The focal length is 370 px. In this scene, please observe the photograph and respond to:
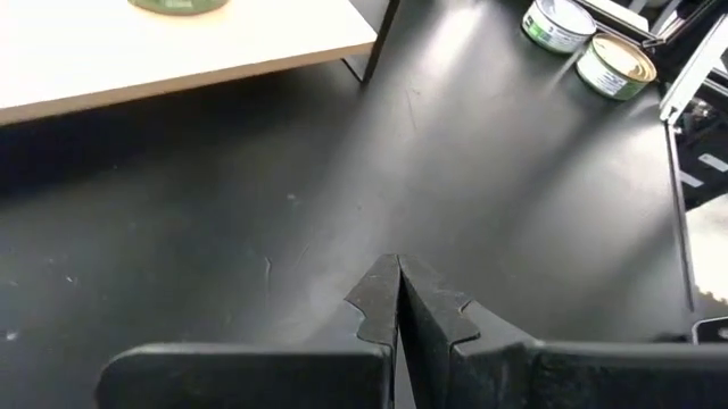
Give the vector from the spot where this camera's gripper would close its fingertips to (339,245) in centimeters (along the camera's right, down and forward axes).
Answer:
(-2.8, 0.6, 13.8)

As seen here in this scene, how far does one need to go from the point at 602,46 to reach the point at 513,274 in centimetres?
37.1

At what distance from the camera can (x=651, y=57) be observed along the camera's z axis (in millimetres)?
533

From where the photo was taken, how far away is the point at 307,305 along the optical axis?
222 mm

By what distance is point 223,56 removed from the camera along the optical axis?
0.250 metres

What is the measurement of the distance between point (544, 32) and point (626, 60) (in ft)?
0.352

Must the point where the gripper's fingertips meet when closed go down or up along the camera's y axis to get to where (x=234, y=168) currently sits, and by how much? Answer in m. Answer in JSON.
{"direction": "up", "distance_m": 0.046}

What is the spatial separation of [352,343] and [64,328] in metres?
0.199

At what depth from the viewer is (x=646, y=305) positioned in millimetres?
294

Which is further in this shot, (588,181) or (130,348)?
(588,181)

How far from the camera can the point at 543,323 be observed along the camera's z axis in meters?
0.259

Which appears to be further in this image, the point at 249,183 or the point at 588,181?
the point at 588,181

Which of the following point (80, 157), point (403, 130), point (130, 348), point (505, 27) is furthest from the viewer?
point (505, 27)

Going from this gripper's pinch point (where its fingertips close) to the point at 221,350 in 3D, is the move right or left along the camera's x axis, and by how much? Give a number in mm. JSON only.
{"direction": "left", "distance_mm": 24}

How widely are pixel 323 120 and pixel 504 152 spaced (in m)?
0.169

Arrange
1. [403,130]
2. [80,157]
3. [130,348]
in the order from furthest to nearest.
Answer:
[403,130] > [80,157] > [130,348]

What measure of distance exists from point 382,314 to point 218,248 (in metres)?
0.182

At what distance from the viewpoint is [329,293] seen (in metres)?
0.229

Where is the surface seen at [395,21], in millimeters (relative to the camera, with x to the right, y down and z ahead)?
(32, -208, 407)

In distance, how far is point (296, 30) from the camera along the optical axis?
0.285 m

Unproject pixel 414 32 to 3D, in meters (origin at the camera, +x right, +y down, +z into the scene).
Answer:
(0.053, -0.194, 0.405)

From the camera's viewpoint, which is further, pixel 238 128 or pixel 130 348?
pixel 238 128

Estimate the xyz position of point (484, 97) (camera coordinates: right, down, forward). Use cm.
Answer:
(12.1, -11.4, 37.9)

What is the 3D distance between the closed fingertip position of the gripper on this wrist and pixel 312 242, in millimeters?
141

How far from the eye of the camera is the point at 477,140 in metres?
0.340

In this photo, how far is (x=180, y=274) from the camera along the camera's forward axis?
0.211 meters

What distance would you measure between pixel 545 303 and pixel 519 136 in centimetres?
16.9
